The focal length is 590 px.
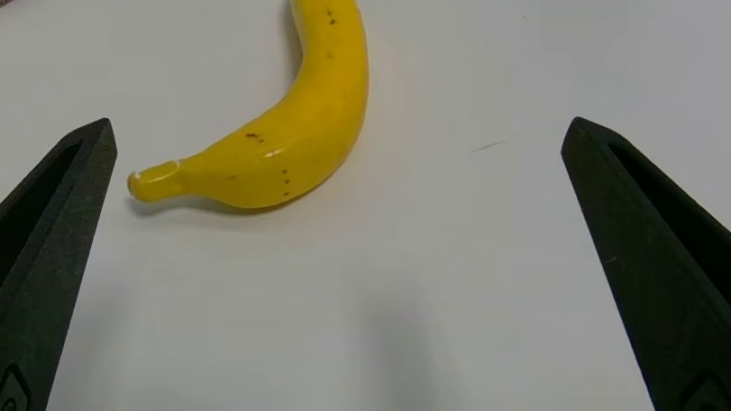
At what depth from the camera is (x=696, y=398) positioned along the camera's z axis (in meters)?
0.085

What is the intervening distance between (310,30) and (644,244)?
213 mm

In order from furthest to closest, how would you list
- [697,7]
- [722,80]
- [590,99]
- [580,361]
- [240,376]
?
[697,7]
[722,80]
[590,99]
[580,361]
[240,376]

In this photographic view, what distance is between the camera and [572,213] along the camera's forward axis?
0.263 metres

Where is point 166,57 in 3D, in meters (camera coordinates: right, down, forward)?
(-0.111, -0.082, 0.309)

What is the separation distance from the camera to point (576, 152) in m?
0.119

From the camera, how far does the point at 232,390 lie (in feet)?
0.626

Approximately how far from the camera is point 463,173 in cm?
27.2

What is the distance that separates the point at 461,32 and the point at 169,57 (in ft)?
0.571

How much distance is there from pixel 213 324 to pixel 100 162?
112mm

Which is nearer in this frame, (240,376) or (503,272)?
(240,376)

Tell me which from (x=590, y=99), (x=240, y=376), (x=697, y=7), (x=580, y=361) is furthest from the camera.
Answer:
(x=697, y=7)

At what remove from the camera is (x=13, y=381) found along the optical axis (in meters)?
0.071

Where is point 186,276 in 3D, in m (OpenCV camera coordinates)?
(-0.068, 0.027, 0.217)

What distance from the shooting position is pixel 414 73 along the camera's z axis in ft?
1.055

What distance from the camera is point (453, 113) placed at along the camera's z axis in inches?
11.87

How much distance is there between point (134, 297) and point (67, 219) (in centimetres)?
12.9

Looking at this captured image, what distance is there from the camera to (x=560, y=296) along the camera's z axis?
0.765 feet

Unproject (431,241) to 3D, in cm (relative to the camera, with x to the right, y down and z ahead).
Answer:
(2.5, 1.4, 24.4)

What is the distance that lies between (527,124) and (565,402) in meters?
0.142

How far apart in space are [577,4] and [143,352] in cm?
34.4

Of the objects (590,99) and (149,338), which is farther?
(590,99)

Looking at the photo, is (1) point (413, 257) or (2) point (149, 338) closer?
(2) point (149, 338)
